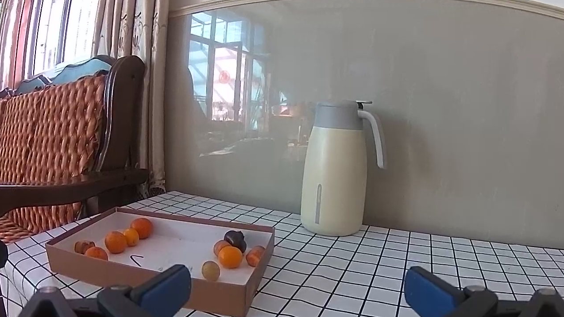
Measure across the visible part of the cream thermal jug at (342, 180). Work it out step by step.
Actual size ≈ 27.1 cm
Edges: (335, 235), (353, 101)
Size in the image = √((353 - 335)² + (235 - 101)²) = 135 px
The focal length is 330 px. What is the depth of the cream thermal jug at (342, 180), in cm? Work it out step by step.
Distance from the camera = focal length × actual size / size in the image = 330 × 27.1 / 135 = 66.2 cm
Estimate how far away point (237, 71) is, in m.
0.843
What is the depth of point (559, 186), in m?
0.596
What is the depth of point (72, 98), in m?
0.859
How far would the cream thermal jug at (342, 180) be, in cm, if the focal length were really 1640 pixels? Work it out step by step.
Distance from the camera = focal length × actual size / size in the image = 1640 × 27.1 / 135 = 329.2 cm
